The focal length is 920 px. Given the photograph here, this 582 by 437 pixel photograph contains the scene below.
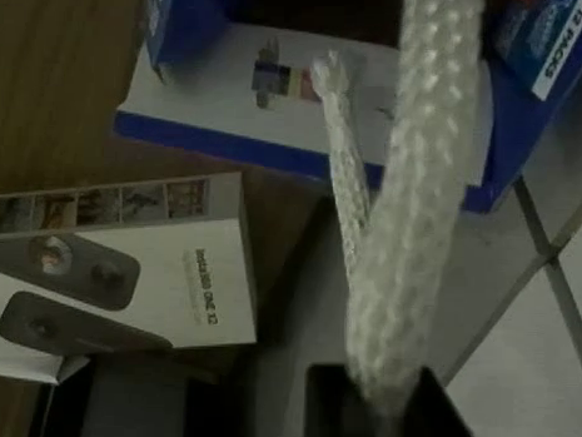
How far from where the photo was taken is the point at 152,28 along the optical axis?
356mm

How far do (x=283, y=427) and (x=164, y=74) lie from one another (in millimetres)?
352

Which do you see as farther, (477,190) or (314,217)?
(314,217)

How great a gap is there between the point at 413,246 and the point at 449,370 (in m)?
0.312

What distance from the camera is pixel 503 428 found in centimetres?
39.4

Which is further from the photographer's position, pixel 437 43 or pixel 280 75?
pixel 280 75

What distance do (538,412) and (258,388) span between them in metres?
0.393

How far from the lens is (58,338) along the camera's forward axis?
65.6 centimetres

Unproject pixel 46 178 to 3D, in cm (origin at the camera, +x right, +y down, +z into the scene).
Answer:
(-17.6, -2.9, 65.2)

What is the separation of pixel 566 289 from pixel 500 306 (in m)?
0.049

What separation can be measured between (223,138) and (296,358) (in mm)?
335

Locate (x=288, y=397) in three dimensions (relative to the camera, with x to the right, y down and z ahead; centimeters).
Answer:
(-0.2, 13.2, 67.1)

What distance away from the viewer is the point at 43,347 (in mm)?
661

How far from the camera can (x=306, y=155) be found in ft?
1.254

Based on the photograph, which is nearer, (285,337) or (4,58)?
(4,58)

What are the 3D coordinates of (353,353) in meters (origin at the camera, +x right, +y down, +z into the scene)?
(0.011, 0.024, 0.163)

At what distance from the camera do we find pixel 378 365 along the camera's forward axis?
15.8 centimetres

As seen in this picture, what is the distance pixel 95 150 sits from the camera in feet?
2.106

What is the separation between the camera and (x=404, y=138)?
0.160m

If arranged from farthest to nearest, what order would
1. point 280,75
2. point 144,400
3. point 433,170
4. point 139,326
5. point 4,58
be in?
point 144,400 → point 139,326 → point 4,58 → point 280,75 → point 433,170

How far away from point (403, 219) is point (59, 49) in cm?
48.5

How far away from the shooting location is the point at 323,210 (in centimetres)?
68.8

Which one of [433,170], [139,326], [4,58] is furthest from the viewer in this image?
[139,326]
